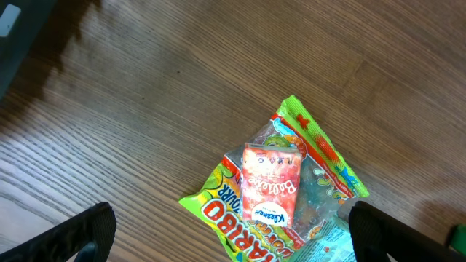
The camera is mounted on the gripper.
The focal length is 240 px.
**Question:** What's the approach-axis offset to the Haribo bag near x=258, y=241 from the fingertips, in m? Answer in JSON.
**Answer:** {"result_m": 0.105}

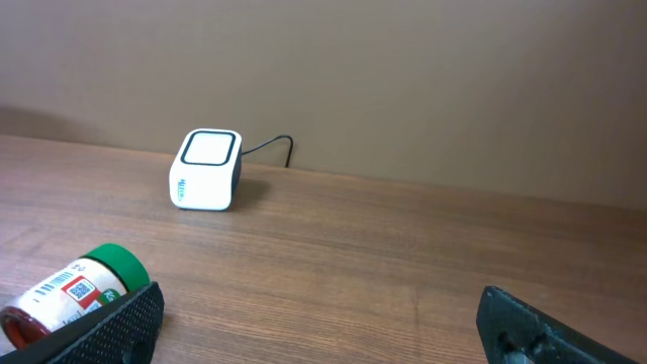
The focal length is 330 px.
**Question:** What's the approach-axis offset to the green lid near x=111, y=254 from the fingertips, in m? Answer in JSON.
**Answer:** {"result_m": 0.161}

